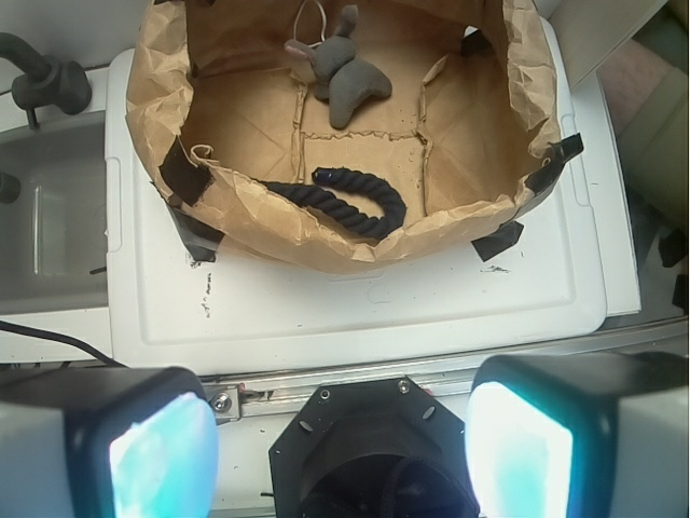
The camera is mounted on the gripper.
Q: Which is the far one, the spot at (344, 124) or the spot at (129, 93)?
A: the spot at (344, 124)
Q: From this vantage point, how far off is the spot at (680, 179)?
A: 35.1 centimetres
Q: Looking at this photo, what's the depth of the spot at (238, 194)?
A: 17.4 centimetres
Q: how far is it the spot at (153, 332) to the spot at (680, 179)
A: 56.3 centimetres
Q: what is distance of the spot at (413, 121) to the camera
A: 30.8 centimetres
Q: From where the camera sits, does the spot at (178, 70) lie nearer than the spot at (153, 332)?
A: yes
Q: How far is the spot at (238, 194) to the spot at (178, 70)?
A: 9.2 centimetres
